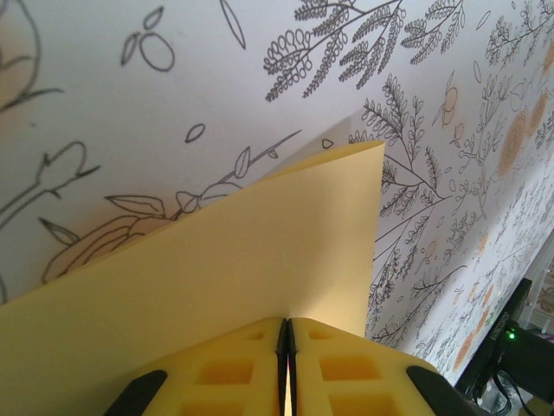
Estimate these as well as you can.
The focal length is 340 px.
1. Quick one: depth of the point at [439, 304]?
20 cm
2. Depth of the point at [495, 242] minus depth of the point at [534, 28]?
9 cm
3. Distance from the point at [534, 28] to the point at [93, 239]?
21 cm
4. What distance is the point at [254, 127] from the camera at?
7 cm
5. is the point at [361, 14] more distant from the lens than the point at [93, 239]
Return a boolean.
true
6. what is distance of the point at [280, 76] to the camera
7 cm
7. The point at [495, 242] is how far from the point at [439, 304]?
9 cm
